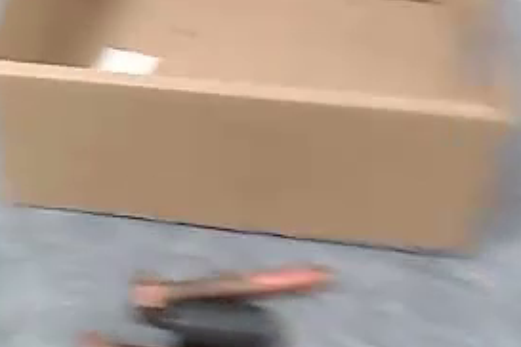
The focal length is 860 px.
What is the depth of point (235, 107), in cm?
29.8
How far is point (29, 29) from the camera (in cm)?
37.4
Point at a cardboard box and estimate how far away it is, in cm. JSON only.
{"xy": [235, 42], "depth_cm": 42.6}
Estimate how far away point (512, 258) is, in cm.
33.7
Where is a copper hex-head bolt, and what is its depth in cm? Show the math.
Pixel: (155, 294)
Opposite edges: (132, 296), (326, 285)
Size in pixels = √((326 - 132)² + (296 - 285)²) = 194 px
Actual size ≈ 7.6 cm
Distance from the camera = focal length · actual size / size in pixels = 860 · 7.6 / 194 = 33.7 cm
